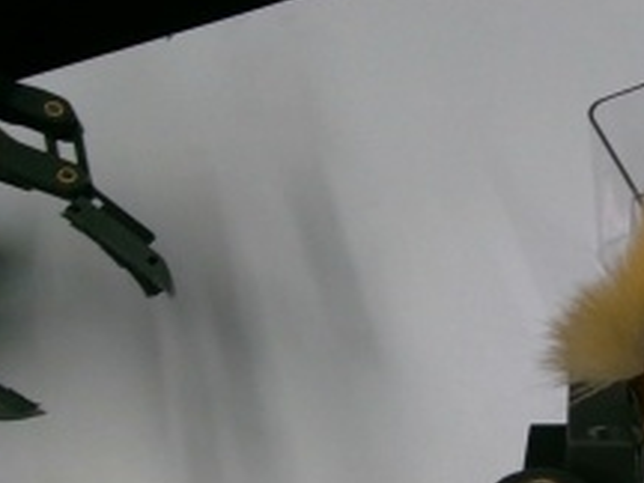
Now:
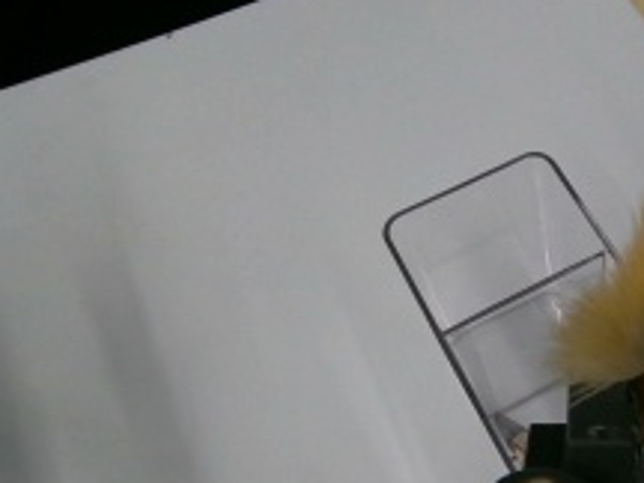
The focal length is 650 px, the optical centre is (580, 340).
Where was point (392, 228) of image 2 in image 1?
[596, 110]
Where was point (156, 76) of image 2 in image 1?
[346, 13]
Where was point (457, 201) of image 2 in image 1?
out of view
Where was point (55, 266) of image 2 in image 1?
[261, 166]
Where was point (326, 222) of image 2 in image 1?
[492, 142]
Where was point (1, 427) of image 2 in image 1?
[219, 292]
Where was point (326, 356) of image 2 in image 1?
[491, 253]
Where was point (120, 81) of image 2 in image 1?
[316, 17]
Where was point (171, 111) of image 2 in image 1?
[359, 44]
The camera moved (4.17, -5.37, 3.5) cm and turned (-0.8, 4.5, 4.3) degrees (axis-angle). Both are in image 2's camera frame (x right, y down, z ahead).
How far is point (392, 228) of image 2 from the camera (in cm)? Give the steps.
In image 1: (596, 110)
Lens distortion: small
Without the rotation = (596, 110) rotated by (0.8, -4.5, -4.3) degrees = (527, 101)
Disparity in x = 527 - 392 = 135 px
Pixels from centre = 527 - 580 = -53 px
Depth = (focal length * move right - pixels from centre * move ahead) / disparity = (650 * 4.17 - (-53) * 3.5) / 135 = (2710.5 - (-185.5)) / 135 = 2896 / 135 = 21.5 cm
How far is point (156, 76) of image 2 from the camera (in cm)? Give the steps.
In image 1: (346, 13)
Lens distortion: small
Without the rotation = (346, 13) rotated by (0.8, -4.5, -4.3) degrees = (259, 11)
Disparity in x = 259 - 156 = 103 px
Pixels from centre = 259 - 580 = -321 px
Depth = (focal length * move right - pixels from centre * move ahead) / disparity = (650 * 4.17 - (-321) * 3.5) / 103 = (2710.5 - (-1123.5)) / 103 = 3834 / 103 = 37.2 cm
